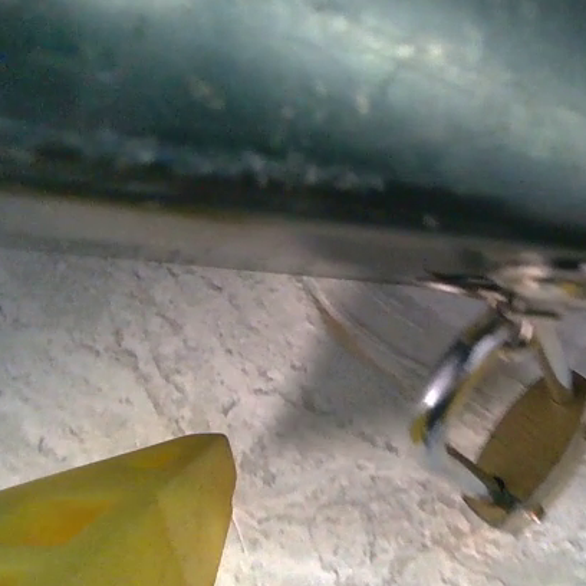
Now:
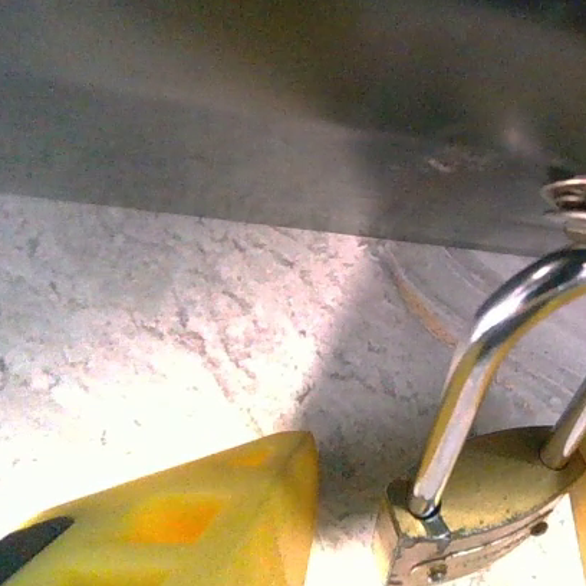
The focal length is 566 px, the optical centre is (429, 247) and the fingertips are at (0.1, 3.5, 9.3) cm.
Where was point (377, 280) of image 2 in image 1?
[300, 304]
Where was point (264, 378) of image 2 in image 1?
[192, 392]
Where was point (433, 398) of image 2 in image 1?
[350, 413]
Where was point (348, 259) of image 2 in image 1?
[273, 285]
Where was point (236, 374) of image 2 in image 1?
[166, 388]
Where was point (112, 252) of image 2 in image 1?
[55, 277]
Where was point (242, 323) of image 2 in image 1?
[173, 342]
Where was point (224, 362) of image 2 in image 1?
[155, 377]
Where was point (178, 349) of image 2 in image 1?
[113, 365]
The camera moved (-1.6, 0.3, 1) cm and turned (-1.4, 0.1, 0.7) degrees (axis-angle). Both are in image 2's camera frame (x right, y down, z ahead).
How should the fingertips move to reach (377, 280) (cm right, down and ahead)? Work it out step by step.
Same point in image 1: (300, 304)
Lens distortion: small
Without the rotation = (300, 304) rotated by (1.4, -0.1, -0.7) degrees = (300, 292)
Shift in x = 300 - 377 = -77 px
Pixels from centre = 300 - 429 = -129 px
Depth = (focal length * move right - pixels from centre * move ahead) / shift = (566 * (-1.6) - (-129) * 1) / (-77) = (-905.6 - (-129)) / (-77) = -776.6 / (-77) = 10.1 cm
Right of the camera = (x - centre x) * depth / focal length = (377 - 429) * 10.1 / 566 = -0.9 cm
Down from the camera = (y - centre y) * depth / focal length = (280 - 247) * 10.1 / 566 = 0.6 cm
From the fingertips = (right, down, depth) - fingertips = (-0.9, 0.6, 10.1) - (0.1, 3.5, 9.3) = (-1.0, -2.9, 0.8) cm
Is that point where the fingertips would close? no
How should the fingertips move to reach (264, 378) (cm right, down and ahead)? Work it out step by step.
Same point in image 1: (192, 392)
Lens distortion: small
Without the rotation = (192, 392) rotated by (1.4, -0.1, -0.7) degrees = (194, 380)
Shift in x = 194 - 264 = -70 px
Pixels from centre = 194 - 429 = -235 px
Depth = (focal length * move right - pixels from centre * move ahead) / shift = (566 * (-1.6) - (-235) * 1) / (-70) = (-905.6 - (-235)) / (-70) = -670.6 / (-70) = 9.6 cm
Right of the camera = (x - centre x) * depth / focal length = (264 - 429) * 9.6 / 566 = -2.8 cm
Down from the camera = (y - centre y) * depth / focal length = (378 - 247) * 9.6 / 566 = 2.2 cm
From the fingertips = (right, down, depth) - fingertips = (-2.8, 2.2, 9.6) - (0.1, 3.5, 9.3) = (-2.9, -1.3, 0.3) cm
Is that point where the fingertips would close? maybe
